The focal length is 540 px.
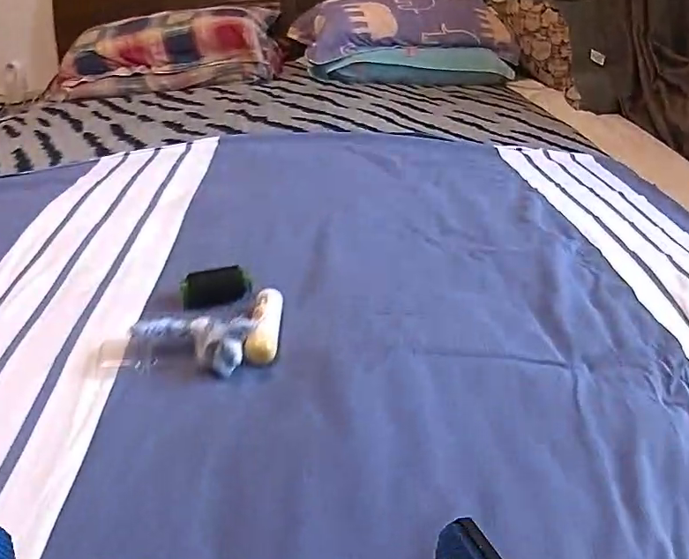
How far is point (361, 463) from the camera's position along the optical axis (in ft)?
0.90

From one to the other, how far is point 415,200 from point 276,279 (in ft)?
0.81

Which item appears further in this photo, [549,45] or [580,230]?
[549,45]

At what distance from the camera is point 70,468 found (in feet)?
0.85

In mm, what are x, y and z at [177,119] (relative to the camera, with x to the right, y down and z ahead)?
(-334, -349, 1085)

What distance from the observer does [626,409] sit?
33.4 centimetres

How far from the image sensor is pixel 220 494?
0.825ft

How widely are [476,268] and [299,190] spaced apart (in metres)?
0.25

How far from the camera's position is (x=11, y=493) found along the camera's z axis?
23.8 centimetres

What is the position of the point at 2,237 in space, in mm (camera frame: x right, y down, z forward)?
(-403, -66, 562)

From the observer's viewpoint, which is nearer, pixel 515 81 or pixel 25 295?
pixel 25 295

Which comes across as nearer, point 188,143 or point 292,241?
point 292,241

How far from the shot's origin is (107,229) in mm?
558

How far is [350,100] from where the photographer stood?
118.0cm

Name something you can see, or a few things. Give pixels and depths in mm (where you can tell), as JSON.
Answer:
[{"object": "clear crumpled plastic bottle", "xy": [152, 341]}, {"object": "pale yellow tube", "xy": [264, 328], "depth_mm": 366}]

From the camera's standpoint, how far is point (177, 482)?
0.842ft

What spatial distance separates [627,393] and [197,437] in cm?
29.8

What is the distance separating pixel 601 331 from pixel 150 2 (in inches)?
69.72
